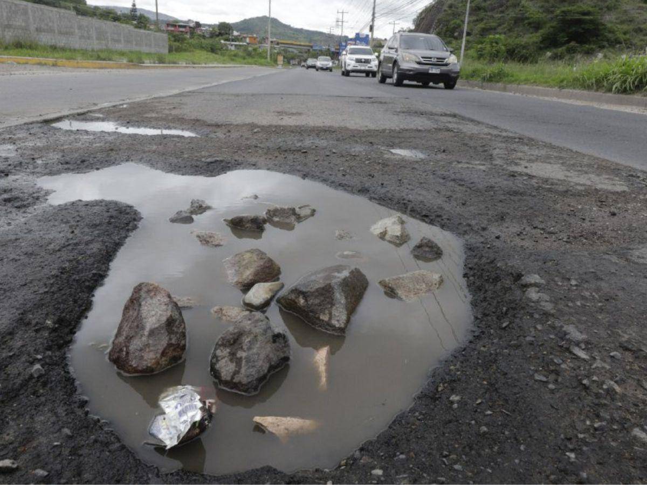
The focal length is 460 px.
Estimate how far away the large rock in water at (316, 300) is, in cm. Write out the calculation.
Endpoints: (276, 298), (345, 332)
Physical size ≈ 31.9 cm
Size in pixels = √((345 - 276)² + (332 - 298)²) = 77 px
Depth = focal length · physical size / size in pixels = 460 · 31.9 / 77 = 190.6 cm
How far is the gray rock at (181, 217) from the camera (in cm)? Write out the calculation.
Endpoints: (169, 218), (193, 218)
Physical size ≈ 14.6 cm
Size in pixels = 193 - 169 = 24 px
Depth = focal length · physical size / size in pixels = 460 · 14.6 / 24 = 279.8 cm
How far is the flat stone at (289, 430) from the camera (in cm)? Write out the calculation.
Endpoints: (253, 424), (317, 426)
Physical size ≈ 19.1 cm
Size in pixels = √((317 - 253)² + (426 - 424)²) = 64 px
Depth = focal length · physical size / size in pixels = 460 · 19.1 / 64 = 137.3 cm
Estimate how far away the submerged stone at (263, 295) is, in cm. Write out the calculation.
Endpoints: (278, 281), (254, 310)
Physical size ≈ 16.4 cm
Size in pixels = √((278 - 254)² + (310 - 281)²) = 38 px
Depth = focal length · physical size / size in pixels = 460 · 16.4 / 38 = 198.5 cm
